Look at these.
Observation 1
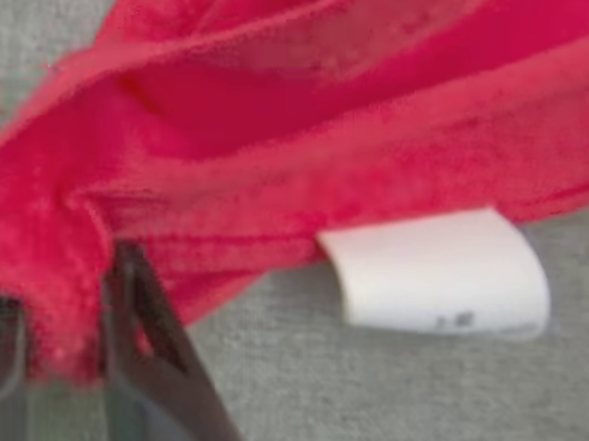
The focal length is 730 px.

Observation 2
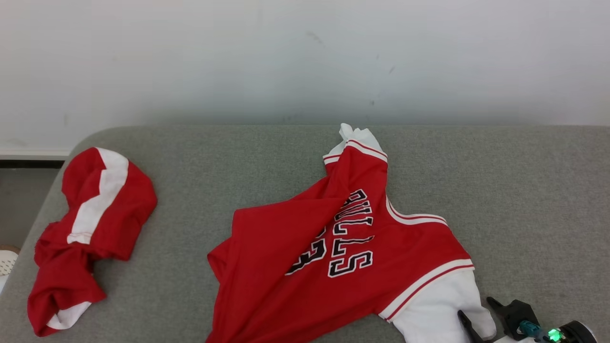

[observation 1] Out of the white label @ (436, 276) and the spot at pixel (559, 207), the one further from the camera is the spot at pixel (559, 207).
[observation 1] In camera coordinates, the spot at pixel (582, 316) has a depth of 14.3cm.
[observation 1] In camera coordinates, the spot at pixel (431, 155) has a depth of 12.6cm.
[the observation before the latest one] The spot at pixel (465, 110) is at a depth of 12.5cm.
